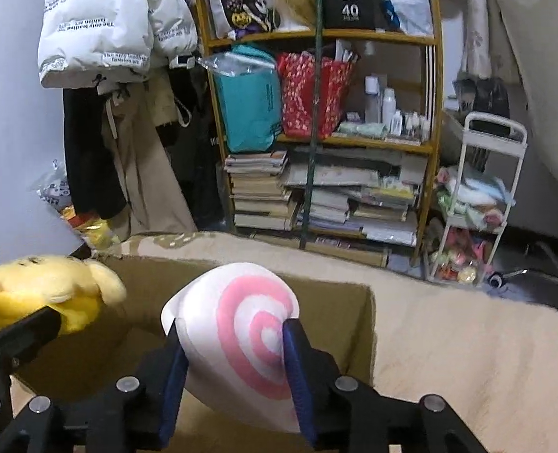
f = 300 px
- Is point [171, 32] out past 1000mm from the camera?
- no
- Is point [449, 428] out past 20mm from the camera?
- yes
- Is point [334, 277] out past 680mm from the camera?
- no
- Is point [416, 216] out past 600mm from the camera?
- yes
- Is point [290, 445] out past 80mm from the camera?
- yes
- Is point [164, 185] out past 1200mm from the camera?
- no
